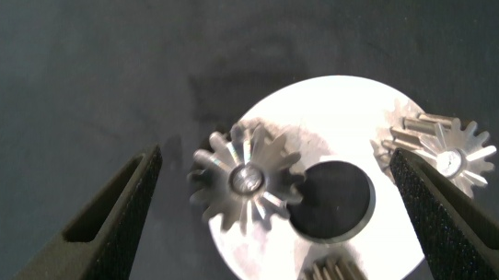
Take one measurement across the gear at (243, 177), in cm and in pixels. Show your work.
Actual span ≈ 5.1 cm
Endpoints: (189, 176), (302, 180)
Apparent span = √((302 − 189)² + (180 − 176)²) = 113 px
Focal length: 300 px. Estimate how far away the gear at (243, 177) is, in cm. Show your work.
Distance = focal length × actual span / apparent span = 300 × 5.1 / 113 = 13.5 cm
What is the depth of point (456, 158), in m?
0.135
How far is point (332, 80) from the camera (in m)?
0.153
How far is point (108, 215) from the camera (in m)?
0.088
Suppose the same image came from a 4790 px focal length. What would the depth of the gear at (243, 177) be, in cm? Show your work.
Distance = focal length × actual span / apparent span = 4790 × 5.1 / 113 = 216.2 cm
